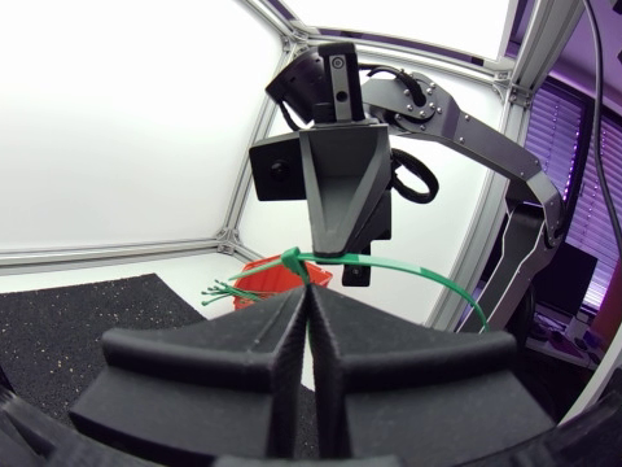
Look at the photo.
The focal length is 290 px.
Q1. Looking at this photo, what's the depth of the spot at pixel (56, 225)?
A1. 46.2 centimeters.

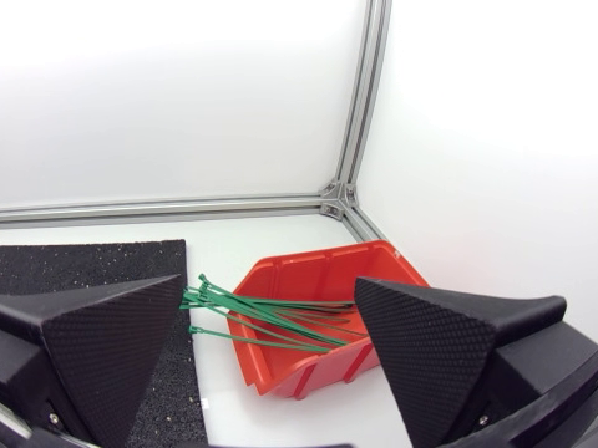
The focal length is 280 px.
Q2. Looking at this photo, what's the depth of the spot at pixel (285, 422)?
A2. 27.7 centimeters.

